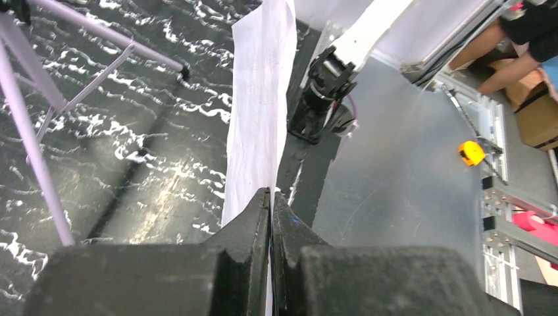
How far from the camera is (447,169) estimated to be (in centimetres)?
68.0

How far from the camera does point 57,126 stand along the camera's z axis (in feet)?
1.527

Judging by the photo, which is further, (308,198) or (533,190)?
(533,190)

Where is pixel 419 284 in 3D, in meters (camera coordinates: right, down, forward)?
(0.016, 0.013, 0.031)

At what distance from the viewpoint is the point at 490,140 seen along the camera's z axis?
75.3cm

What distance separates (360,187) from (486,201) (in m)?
0.343

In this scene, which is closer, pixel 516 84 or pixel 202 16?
pixel 202 16

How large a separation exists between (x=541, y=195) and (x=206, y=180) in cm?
232.0

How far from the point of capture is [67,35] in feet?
1.771

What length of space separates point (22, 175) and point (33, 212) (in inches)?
2.51

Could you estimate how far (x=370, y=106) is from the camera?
0.691 metres

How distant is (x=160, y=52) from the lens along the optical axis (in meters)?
0.584

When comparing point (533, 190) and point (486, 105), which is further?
point (533, 190)

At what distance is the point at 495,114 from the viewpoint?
0.831 meters

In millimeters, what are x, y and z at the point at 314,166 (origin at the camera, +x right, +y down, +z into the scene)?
(82, 12, 573)

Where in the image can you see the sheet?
(260, 99)

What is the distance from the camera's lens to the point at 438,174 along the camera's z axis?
664mm

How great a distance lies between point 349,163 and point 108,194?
0.449m
